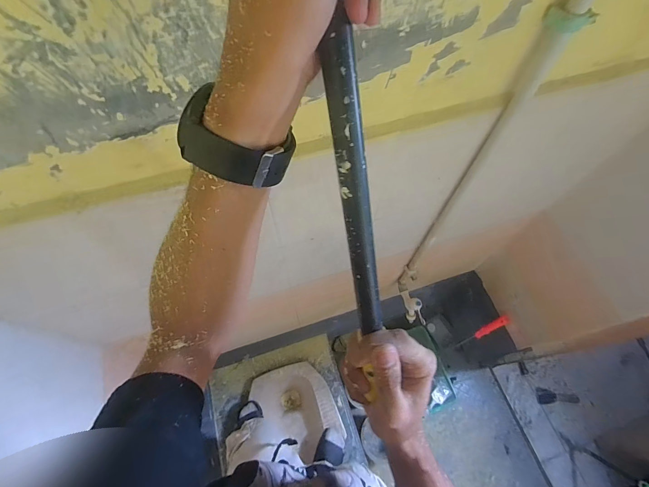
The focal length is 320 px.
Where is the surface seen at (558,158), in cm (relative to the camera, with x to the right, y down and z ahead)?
(61.9, -22.4, 85.7)

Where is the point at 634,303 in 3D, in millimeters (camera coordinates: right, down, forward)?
(823, 159, 859)

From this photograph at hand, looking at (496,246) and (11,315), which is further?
(496,246)

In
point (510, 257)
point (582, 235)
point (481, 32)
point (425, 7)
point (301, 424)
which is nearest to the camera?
point (425, 7)

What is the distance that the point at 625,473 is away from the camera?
1299 mm

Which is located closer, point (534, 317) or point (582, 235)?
point (582, 235)

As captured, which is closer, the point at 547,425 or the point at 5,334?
the point at 5,334

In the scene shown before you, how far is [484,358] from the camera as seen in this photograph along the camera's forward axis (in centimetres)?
155.2

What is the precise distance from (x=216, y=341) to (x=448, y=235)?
1195 mm

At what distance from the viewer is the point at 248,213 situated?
22.1 cm

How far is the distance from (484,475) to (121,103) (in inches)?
79.79

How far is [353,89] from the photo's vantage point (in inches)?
6.84

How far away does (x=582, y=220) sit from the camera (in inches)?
34.37

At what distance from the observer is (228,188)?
0.640 ft

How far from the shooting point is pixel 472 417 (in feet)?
5.462

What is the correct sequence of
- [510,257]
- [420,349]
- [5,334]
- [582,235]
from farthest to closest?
[510,257], [582,235], [5,334], [420,349]

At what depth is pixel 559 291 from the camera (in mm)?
1065

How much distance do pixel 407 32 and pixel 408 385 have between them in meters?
0.343

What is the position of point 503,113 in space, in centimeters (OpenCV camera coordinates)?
(26.3, -19.0, 47.5)

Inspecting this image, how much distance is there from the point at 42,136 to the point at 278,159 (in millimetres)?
271

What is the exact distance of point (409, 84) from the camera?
393 millimetres

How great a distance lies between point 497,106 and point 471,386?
1662 millimetres

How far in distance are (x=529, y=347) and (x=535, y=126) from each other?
0.901m
